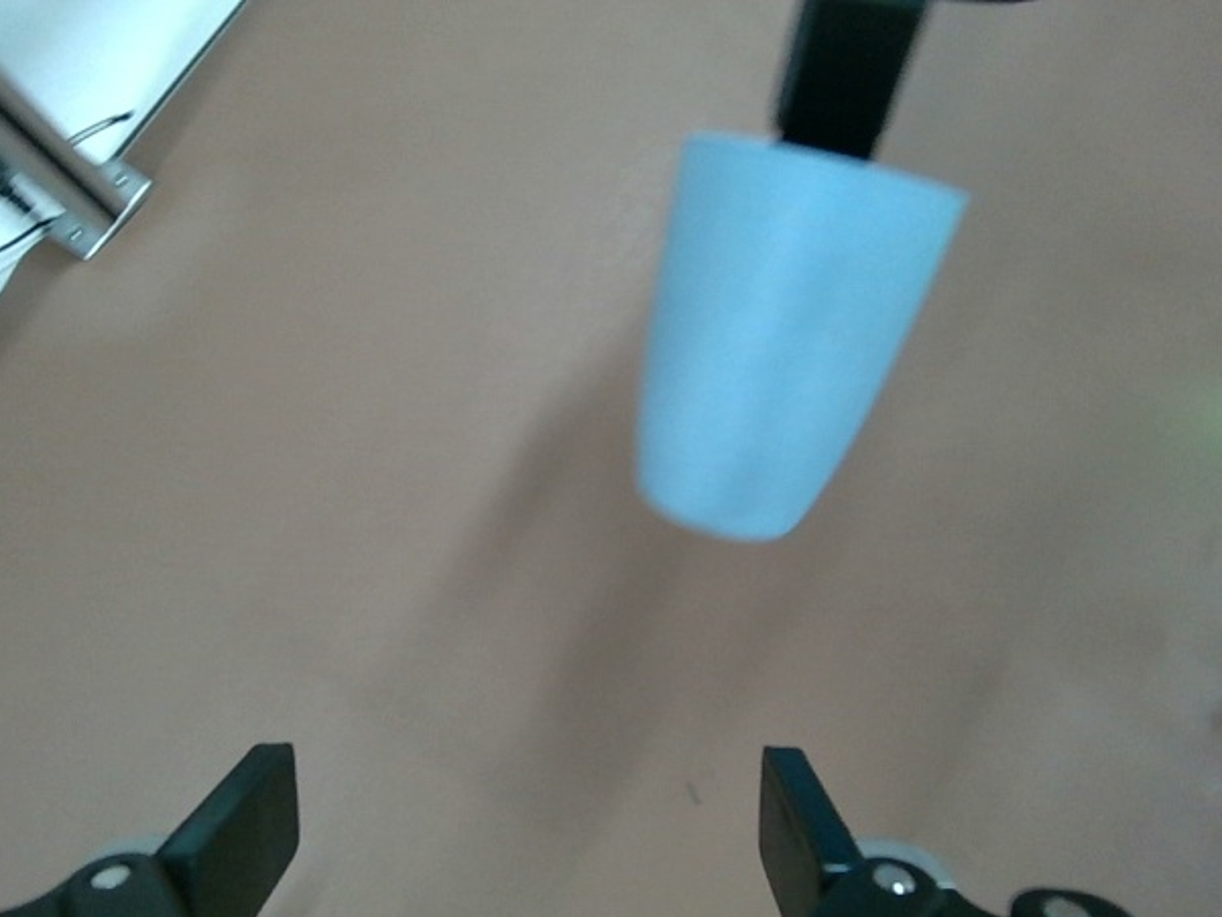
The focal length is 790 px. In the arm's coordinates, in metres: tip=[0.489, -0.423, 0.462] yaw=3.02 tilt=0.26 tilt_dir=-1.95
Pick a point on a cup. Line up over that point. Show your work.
Cup: pixel (793, 336)
Where the gripper would land: (529, 669)
Gap right in the image: about 0.105 m
Gap up in the image: about 0.145 m
Image right, in the arm's axes = (cos(yaw), sin(yaw)) = (cos(3.02), sin(3.02)) = (-0.993, 0.121)
Image up, in the arm's axes = (-sin(yaw), cos(yaw)) = (-0.121, -0.993)
Move = gap right * image right + gap up * image up = 0.105 * (-0.993, 0.121) + 0.145 * (-0.121, -0.993) = (-0.122, -0.131) m
New position = tip + move = (0.489, -0.423) + (-0.122, -0.131) = (0.367, -0.554) m
Distance to move = sqrt((-0.122)^2 + (-0.131)^2) = 0.179 m
Lined up before the move (within 0.02 m)? 0.179 >= 0.02, so no
